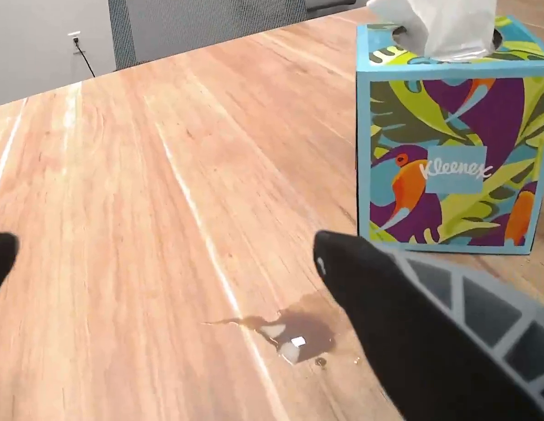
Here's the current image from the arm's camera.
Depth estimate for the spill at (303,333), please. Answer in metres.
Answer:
It's roughly 0.277 m from the lens.
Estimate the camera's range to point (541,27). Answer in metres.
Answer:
Estimated at 0.688 m.
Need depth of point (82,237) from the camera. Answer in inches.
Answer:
I'd estimate 14.3 in.
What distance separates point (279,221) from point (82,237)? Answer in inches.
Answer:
The distance is about 6.5 in.
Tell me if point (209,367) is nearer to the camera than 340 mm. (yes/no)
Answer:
Yes
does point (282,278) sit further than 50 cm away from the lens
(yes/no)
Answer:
No
